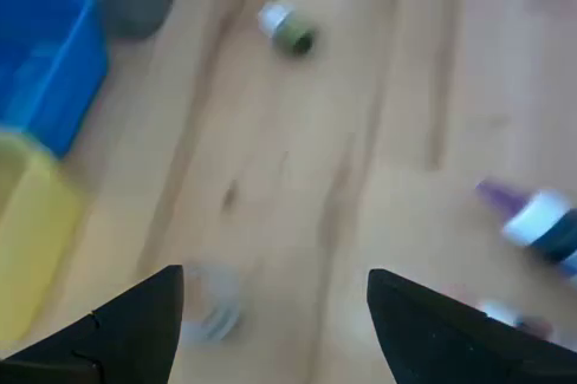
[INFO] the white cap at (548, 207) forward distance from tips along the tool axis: 4 in.
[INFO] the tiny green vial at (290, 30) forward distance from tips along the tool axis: 8 in.
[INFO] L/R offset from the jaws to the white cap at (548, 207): 6 in to the right.
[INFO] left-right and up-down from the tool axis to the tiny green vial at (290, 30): 1 in to the right / 3 in up.
